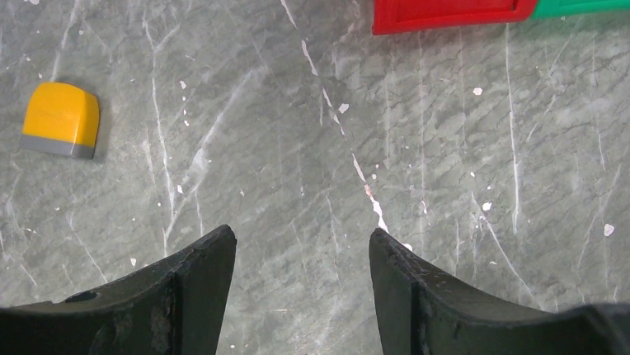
the small yellow block left or right of hand: left
